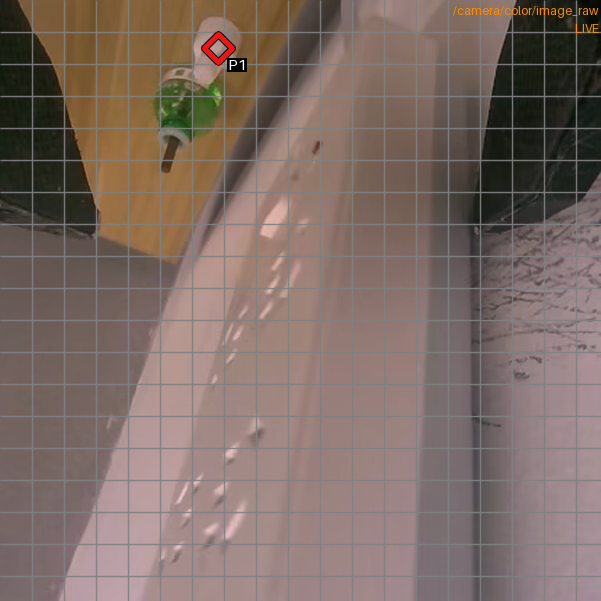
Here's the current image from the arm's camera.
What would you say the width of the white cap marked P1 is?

2.4 cm

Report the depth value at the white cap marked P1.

32.0 cm

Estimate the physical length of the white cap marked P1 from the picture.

3.9 cm

